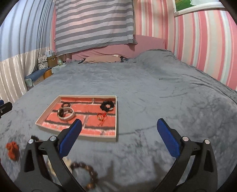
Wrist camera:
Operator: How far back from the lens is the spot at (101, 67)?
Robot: 111.6 centimetres
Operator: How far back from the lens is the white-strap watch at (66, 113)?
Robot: 36.8 centimetres
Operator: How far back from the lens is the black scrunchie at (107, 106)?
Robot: 42.7 centimetres
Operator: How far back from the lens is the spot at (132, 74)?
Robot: 87.8 centimetres
